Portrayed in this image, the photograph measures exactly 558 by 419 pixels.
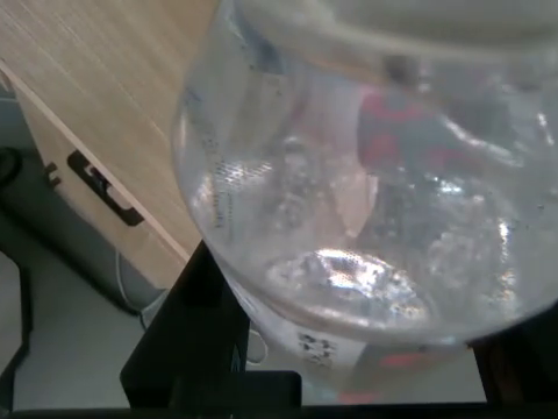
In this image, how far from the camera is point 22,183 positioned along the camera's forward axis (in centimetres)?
97.6

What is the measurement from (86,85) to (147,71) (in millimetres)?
62

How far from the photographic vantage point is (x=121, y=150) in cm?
39.0

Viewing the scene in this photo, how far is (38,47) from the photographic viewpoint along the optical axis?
37.6cm

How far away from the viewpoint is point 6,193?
96.0 centimetres

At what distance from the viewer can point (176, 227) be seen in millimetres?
395

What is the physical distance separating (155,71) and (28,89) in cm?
11.7

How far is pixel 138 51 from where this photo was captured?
0.42 m

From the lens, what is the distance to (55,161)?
1.909 feet

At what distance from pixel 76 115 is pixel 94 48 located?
7.7 cm

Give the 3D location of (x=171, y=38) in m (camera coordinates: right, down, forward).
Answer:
(-0.119, -0.192, 0.436)

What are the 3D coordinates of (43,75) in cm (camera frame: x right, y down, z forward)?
(-21.8, -12.6, 37.4)

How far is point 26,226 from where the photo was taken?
3.168 feet

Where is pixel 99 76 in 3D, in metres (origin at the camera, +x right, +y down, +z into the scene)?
(-0.178, -0.133, 0.395)

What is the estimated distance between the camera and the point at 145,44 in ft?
1.39

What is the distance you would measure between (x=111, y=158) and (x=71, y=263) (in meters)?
0.72

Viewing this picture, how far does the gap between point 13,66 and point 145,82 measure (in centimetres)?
11.2
